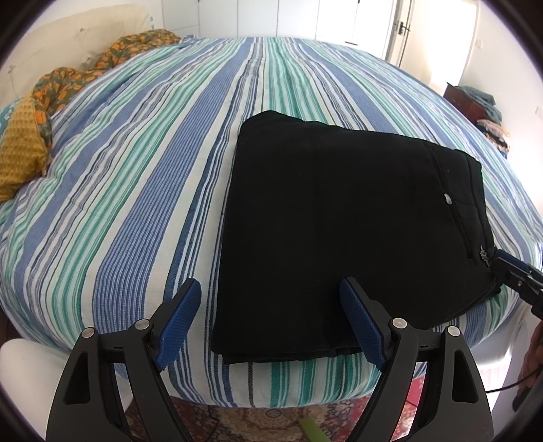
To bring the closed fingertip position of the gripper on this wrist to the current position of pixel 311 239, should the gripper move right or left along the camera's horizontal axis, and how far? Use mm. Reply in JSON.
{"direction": "right", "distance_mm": 26}

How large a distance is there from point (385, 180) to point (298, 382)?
16.0 cm

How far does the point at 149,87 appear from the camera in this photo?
1.202ft

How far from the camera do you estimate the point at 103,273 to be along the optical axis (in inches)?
4.94

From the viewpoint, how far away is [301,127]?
199 millimetres

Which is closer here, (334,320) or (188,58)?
(334,320)

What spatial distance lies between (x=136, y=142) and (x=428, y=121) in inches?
23.88

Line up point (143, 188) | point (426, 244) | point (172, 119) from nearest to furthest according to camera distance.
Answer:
point (426, 244) → point (143, 188) → point (172, 119)

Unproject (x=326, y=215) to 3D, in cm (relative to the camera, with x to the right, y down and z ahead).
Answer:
(3.8, -0.6, 13.5)

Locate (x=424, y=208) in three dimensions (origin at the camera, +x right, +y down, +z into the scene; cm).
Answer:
(12.5, -1.3, 13.4)

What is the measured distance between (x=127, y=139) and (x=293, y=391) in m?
0.362

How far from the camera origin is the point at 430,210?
0.437ft

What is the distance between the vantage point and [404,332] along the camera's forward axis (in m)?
0.060

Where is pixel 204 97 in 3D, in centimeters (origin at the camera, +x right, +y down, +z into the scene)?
(-11.9, -23.4, 31.9)

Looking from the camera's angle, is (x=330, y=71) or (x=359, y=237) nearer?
(x=359, y=237)

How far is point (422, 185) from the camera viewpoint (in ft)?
0.474

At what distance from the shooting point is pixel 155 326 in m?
0.067

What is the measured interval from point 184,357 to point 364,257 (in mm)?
126

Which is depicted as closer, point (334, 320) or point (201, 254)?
point (334, 320)

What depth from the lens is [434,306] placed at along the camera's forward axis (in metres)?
0.099

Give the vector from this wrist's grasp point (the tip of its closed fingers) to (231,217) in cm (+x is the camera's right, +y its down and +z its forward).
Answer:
(-2.5, -4.0, 0.6)

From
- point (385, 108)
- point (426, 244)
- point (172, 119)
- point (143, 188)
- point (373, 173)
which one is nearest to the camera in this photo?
point (426, 244)

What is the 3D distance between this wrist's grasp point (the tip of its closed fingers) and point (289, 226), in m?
0.036

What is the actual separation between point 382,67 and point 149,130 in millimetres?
1052

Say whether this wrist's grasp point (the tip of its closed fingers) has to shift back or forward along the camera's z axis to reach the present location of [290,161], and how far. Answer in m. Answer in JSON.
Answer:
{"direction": "forward", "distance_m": 0.031}

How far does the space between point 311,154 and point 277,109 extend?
0.183m

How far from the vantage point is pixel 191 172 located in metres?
0.202
